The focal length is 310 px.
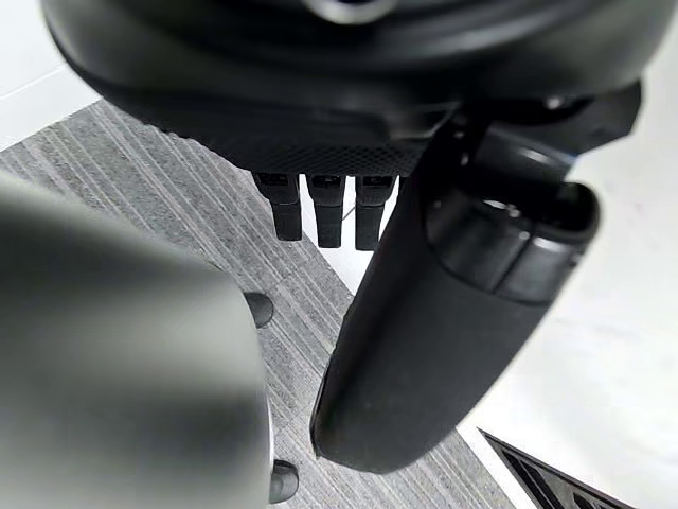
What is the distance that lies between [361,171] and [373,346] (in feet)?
0.157

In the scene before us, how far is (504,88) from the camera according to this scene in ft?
0.150

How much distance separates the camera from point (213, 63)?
45 mm

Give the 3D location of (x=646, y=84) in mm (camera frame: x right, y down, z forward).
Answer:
(109, -70, 117)

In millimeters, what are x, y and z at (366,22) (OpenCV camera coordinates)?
(1, -31, 40)

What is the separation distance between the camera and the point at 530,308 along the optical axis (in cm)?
5.0

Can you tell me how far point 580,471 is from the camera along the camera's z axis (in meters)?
0.367

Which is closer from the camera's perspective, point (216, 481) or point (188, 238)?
point (216, 481)

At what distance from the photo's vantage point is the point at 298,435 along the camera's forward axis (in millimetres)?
599

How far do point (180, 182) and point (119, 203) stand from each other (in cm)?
10.6

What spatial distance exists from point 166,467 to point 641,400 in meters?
0.294

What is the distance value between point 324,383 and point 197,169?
64.1 cm

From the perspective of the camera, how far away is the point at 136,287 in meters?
0.079

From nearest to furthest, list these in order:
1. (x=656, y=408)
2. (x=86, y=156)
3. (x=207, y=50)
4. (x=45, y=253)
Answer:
(x=207, y=50) → (x=45, y=253) → (x=656, y=408) → (x=86, y=156)

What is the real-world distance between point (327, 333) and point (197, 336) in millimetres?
563

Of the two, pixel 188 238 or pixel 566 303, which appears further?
pixel 188 238

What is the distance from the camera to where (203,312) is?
0.295ft

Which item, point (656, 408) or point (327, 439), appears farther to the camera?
point (656, 408)

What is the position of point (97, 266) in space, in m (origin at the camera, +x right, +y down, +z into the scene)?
(-0.062, -0.001, 0.076)

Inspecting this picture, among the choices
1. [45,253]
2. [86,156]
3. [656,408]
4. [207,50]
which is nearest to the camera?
[207,50]

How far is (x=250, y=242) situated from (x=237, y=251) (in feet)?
0.098

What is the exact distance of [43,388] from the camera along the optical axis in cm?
5.2

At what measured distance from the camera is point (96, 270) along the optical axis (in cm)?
7.4
